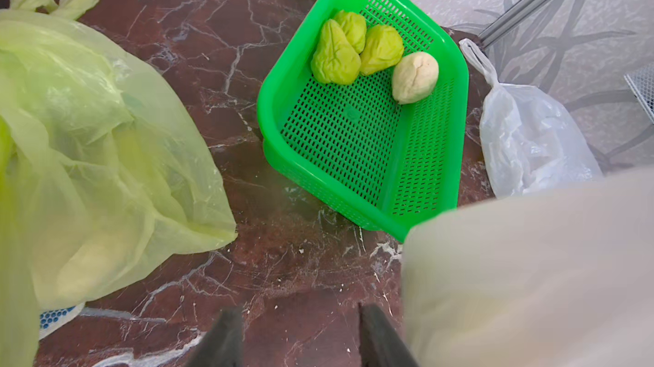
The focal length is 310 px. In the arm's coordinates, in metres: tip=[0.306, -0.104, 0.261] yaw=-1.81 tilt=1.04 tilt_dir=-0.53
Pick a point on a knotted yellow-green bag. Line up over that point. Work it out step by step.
Knotted yellow-green bag: pixel (28, 139)
Spot straight below the gripper: (186, 326)
Error right in the image ≈ -0.111 m
Error up in the image ≈ 0.074 m
Image right, in the arm's axes = (cos(yaw), sin(yaw)) = (cos(-1.81), sin(-1.81)) = (-0.237, -0.972)
Image up, in the arm's axes = (-sin(yaw), cos(yaw)) = (0.972, -0.237)
Move = error right · image right + error up · image up = -0.111 · (-0.237, -0.972) + 0.074 · (0.972, -0.237) = (0.098, 0.090) m
New position = tip + move = (0.306, -0.104) + (0.098, 0.090) = (0.404, -0.014) m
Length of the move = √(0.098² + 0.090²) = 0.133 m
Lined up to begin with (within 0.02 m)? 0.133 ≥ 0.02, so no
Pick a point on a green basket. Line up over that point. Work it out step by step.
Green basket: pixel (269, 111)
Spot straight below the gripper: (186, 326)
Error right in the image ≈ 0.036 m
Error up in the image ≈ 0.180 m
Image right, in the arm's axes = (cos(yaw), sin(yaw)) = (cos(-1.81), sin(-1.81)) = (-0.237, -0.972)
Image up, in the arm's axes = (-sin(yaw), cos(yaw)) = (0.972, -0.237)
Move = error right · image right + error up · image up = 0.036 · (-0.237, -0.972) + 0.180 · (0.972, -0.237) = (0.166, -0.078) m
New position = tip + move = (0.306, -0.104) + (0.166, -0.078) = (0.472, -0.182) m
Length of the move = √(0.166² + (-0.078)²) = 0.183 m
Lined up to begin with (within 0.02 m)? 0.183 ≥ 0.02, so no
